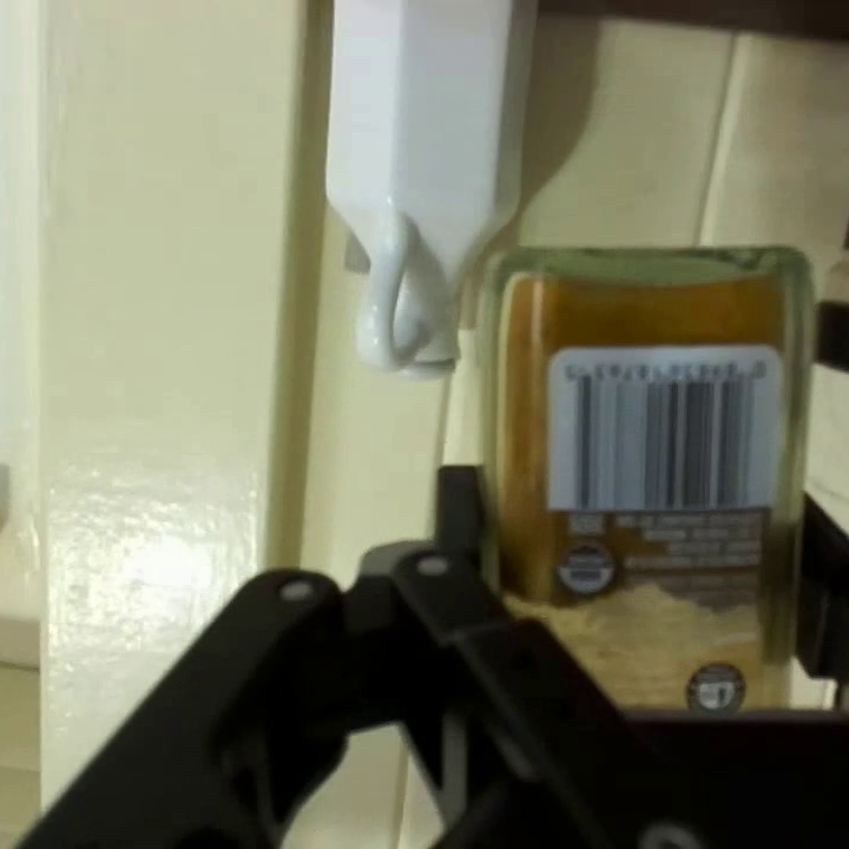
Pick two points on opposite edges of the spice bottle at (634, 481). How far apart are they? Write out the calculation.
True size: about 4.7 cm
Edge pixels: (491, 481), (800, 481)
Apparent size = 800 - 491 = 309 px
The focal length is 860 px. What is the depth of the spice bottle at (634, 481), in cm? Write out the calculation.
Distance from the camera = focal length * true size / apparent size = 860 * 4.7 / 309 = 13.1 cm
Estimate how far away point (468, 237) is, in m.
0.260
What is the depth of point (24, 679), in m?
0.488
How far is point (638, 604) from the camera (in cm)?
13.4
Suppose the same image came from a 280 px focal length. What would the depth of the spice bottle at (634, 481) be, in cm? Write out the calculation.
Distance from the camera = focal length * true size / apparent size = 280 * 4.7 / 309 = 4.3 cm
